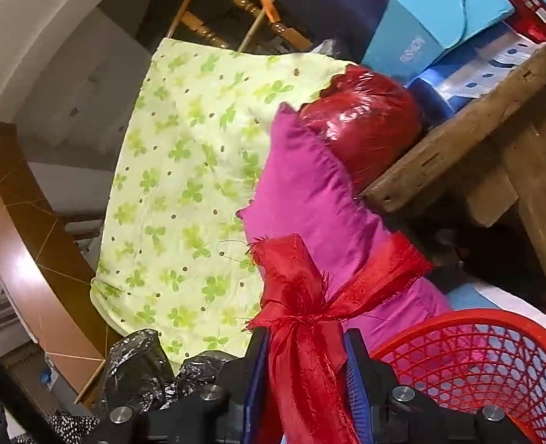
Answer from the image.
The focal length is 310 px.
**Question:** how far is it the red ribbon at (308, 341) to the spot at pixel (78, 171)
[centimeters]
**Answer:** 357.3 centimeters.

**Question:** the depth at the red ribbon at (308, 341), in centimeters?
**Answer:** 10.3 centimeters.

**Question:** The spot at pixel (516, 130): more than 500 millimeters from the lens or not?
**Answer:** No.

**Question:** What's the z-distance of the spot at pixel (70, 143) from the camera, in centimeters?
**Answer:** 254.1 centimeters.

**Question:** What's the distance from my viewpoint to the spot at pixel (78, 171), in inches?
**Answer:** 112.5 inches.

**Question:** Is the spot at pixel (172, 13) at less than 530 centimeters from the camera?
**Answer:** Yes.

